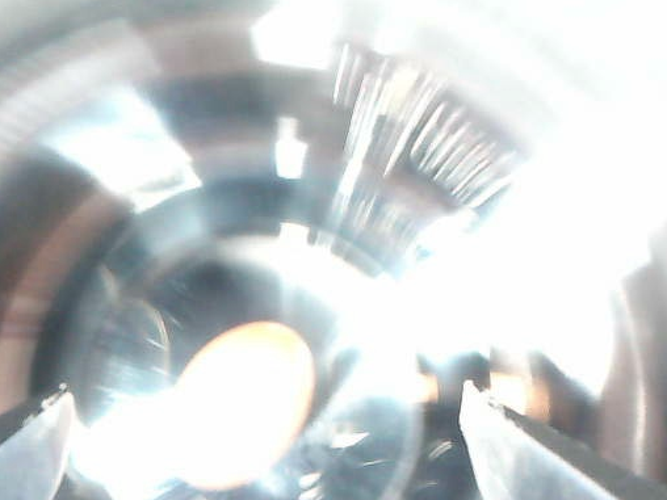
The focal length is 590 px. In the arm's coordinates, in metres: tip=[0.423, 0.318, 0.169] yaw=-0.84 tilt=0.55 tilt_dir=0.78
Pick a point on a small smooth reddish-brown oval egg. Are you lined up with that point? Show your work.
Small smooth reddish-brown oval egg: at (244, 400)
Spot straight below the gripper: (283, 399)
Error right in the image ≈ -0.018 m
Error up in the image ≈ 0.000 m
Image right, in the arm's axes = (cos(yaw), sin(yaw)) = (cos(-0.84), sin(-0.84)) = (0.667, -0.745)
Image up, in the arm's axes = (-sin(yaw), cos(yaw)) = (0.745, 0.667)
Move = error right × image right + error up × image up = -0.018 × (0.667, -0.745) + 0.000 × (0.745, 0.667) = (-0.012, 0.013) m
New position = tip + move = (0.423, 0.318) + (-0.012, 0.013) = (0.411, 0.331) m
Length of the move = √((-0.012)² + 0.013²) = 0.018 m
Lined up (within 0.02 m)? 0.018 < 0.02, so yes
